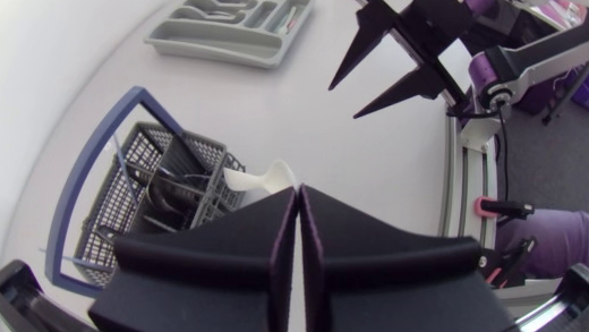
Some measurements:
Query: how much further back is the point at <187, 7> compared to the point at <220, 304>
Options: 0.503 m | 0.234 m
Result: 0.503 m
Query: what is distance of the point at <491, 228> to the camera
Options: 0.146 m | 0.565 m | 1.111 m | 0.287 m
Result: 0.287 m
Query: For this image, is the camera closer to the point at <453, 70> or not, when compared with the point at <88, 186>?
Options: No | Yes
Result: No
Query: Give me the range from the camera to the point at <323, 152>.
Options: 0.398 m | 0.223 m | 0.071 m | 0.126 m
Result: 0.398 m
